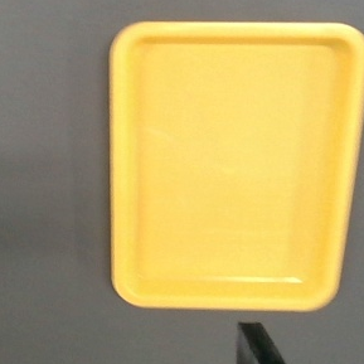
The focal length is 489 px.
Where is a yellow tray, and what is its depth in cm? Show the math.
Position in the image: (238, 168)
Endpoints: (238, 308), (241, 22)
Apparent span = √((241 - 238)² + (308 - 22)²) = 286 px
Physical span ≈ 33.5 cm
Distance from the camera = focal length × physical span / apparent span = 489 × 33.5 / 286 = 57.3 cm
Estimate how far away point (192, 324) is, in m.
0.632
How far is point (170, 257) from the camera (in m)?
0.605
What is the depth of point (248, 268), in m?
0.603
